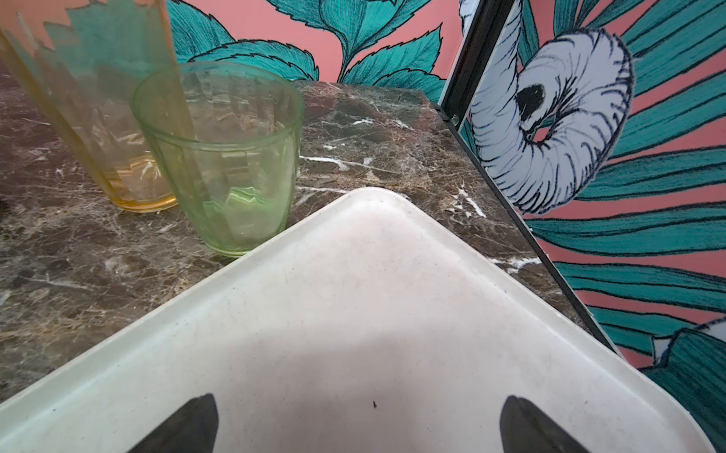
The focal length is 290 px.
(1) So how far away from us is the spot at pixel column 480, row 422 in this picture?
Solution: The depth is 162 mm.
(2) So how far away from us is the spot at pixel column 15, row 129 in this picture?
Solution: The depth is 243 mm.
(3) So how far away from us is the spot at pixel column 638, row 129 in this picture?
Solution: The depth is 256 mm.
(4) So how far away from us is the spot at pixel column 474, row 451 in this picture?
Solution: The depth is 152 mm.
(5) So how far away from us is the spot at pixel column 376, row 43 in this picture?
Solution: The depth is 406 mm.
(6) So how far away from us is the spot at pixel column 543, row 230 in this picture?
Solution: The depth is 345 mm.
